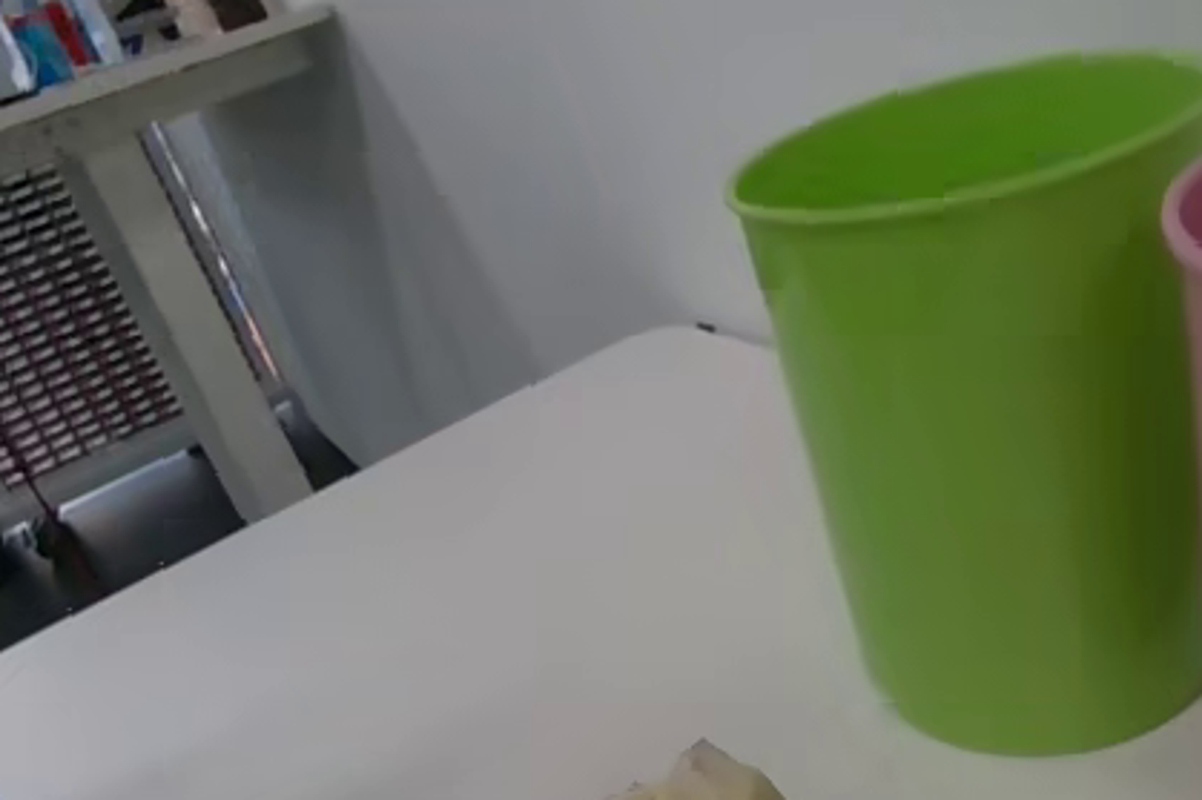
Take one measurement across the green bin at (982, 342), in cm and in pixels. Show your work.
Physical span: about 26.4 cm
Edge pixels: (976, 75), (976, 746)
Span in pixels = 746 - 75 = 671 px
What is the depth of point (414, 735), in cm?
55.7
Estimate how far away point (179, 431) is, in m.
3.321
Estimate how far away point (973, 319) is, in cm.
33.7
